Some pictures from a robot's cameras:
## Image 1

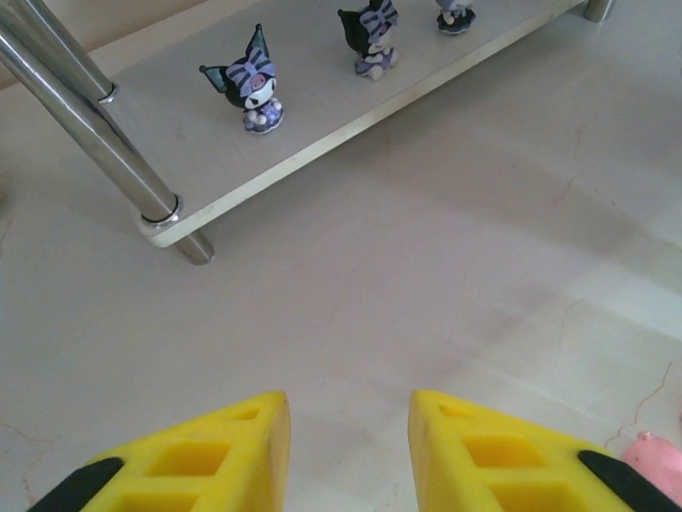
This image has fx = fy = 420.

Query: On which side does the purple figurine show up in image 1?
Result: right
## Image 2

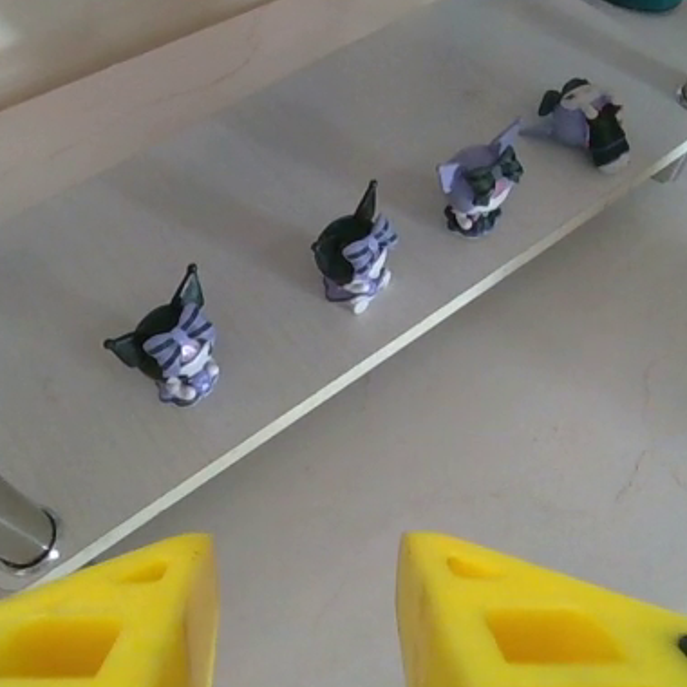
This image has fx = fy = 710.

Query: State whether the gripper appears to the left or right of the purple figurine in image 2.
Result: right
